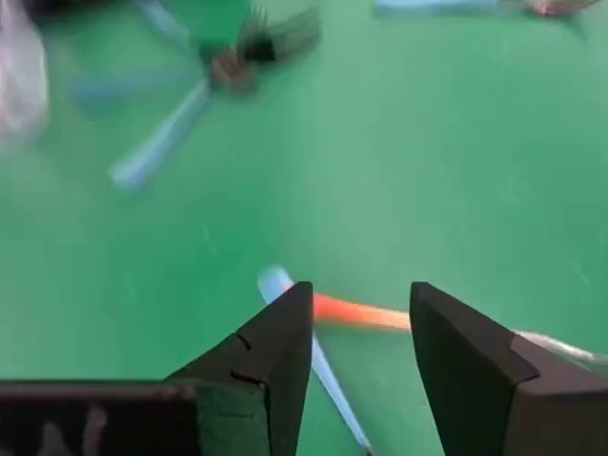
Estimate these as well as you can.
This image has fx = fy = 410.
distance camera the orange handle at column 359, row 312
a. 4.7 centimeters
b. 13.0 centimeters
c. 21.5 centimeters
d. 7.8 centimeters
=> c. 21.5 centimeters
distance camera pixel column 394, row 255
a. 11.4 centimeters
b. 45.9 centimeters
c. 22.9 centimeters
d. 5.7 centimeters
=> c. 22.9 centimeters
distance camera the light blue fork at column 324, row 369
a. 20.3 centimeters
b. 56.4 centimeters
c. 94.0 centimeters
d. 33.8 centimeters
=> a. 20.3 centimeters
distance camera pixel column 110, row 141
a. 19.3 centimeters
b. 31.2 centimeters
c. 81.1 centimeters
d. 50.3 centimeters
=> b. 31.2 centimeters
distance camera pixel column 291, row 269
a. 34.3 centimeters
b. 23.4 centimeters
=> b. 23.4 centimeters
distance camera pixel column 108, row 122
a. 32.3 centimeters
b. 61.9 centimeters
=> a. 32.3 centimeters
